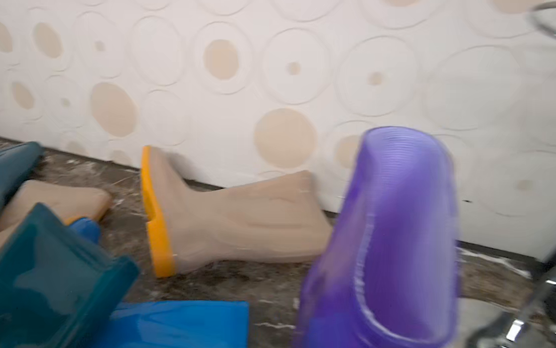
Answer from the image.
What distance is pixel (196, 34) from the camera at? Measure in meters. 0.520 m
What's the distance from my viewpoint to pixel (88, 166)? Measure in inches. 24.5 in
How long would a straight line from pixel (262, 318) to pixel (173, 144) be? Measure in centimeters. 35.8 cm
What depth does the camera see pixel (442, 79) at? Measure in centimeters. 50.1 cm
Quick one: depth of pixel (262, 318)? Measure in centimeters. 43.0 cm
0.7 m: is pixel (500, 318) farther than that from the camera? no
